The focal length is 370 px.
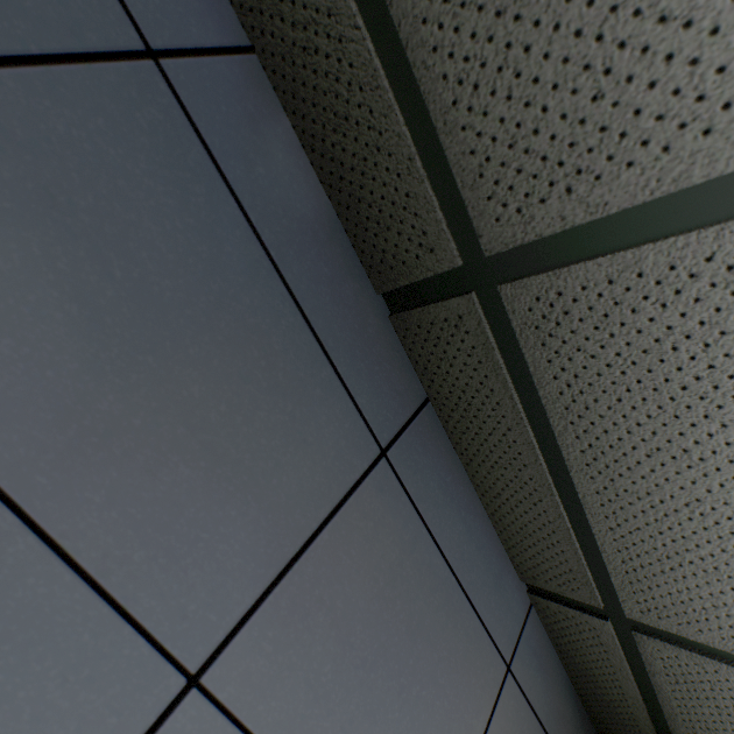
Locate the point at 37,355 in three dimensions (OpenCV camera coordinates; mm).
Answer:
(-407, -14, 462)

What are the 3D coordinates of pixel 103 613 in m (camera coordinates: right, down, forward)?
(-0.34, 0.32, 0.48)

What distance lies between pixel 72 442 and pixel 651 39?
2.71 feet

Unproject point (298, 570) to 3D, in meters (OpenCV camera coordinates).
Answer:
(-0.12, 0.36, 0.67)

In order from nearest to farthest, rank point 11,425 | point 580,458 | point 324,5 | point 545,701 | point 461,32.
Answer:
1. point 11,425
2. point 461,32
3. point 324,5
4. point 580,458
5. point 545,701

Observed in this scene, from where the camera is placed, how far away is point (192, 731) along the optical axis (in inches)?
21.0

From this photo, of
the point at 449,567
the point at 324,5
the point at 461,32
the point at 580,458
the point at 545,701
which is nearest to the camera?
the point at 461,32

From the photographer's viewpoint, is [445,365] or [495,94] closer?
[495,94]

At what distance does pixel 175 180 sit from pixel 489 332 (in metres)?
0.61

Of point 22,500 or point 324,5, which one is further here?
point 324,5

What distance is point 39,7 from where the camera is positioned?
1.63 ft

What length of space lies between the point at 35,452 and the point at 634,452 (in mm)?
930

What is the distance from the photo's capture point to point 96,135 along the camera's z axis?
1.72ft

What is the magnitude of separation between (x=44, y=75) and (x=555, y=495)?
117 centimetres

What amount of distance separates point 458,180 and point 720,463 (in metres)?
0.63

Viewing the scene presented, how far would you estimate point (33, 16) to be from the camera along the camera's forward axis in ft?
1.61

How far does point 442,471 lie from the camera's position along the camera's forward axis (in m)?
0.96

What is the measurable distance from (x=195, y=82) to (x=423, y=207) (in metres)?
0.44

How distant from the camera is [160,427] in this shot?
0.54m

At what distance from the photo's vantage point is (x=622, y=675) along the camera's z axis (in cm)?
111

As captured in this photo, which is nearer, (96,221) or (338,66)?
(96,221)

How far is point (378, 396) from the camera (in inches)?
32.9

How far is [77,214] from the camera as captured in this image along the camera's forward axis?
50 cm
